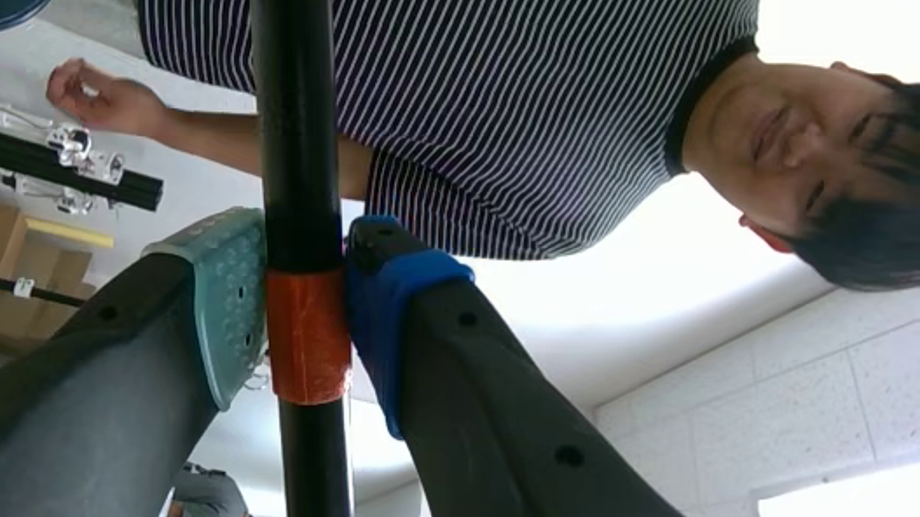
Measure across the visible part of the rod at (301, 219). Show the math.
Real size ≈ 1.2 cm
Opposite edges: (266, 221), (339, 217)
Apparent size = √((339 − 266)² + (221 − 217)²) = 73 px
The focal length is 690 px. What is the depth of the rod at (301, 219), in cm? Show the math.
Distance from the camera = focal length × real size / apparent size = 690 × 1.2 / 73 = 11.3 cm
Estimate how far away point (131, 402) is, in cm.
8.1
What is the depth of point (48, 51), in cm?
148.7
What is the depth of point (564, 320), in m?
2.12
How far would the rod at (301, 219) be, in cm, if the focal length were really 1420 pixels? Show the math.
Distance from the camera = focal length × real size / apparent size = 1420 × 1.2 / 73 = 23.3 cm
